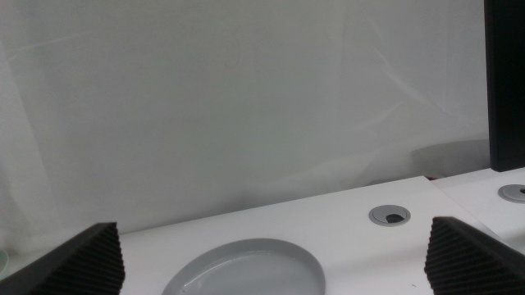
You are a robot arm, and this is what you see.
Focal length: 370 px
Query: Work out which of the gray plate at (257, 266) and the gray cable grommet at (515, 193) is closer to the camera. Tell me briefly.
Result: The gray plate, I think.
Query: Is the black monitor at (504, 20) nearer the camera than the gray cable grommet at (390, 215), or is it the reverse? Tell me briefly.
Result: The nearer one is the black monitor.
